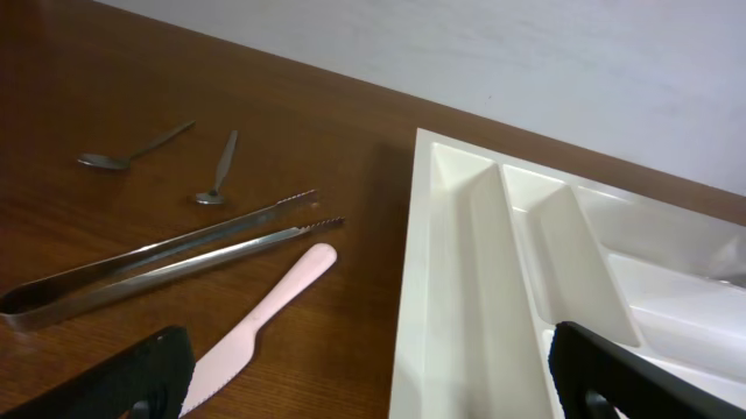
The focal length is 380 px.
Is the spoon at [118, 163] positioned to the left or right of the gripper in this frame?
Left.
What direction, left or right, puts the gripper in line with the pink knife?
Left.
How far does the spoon at [118, 163] lie from the point of view of this shot?
Approximately 326 millimetres.
From the end effector's own viewpoint, up or down to point at the pink knife?
Down.
Estimate how much forward motion is left before the fingertips come level with the pink knife.
Approximately 88 millimetres.
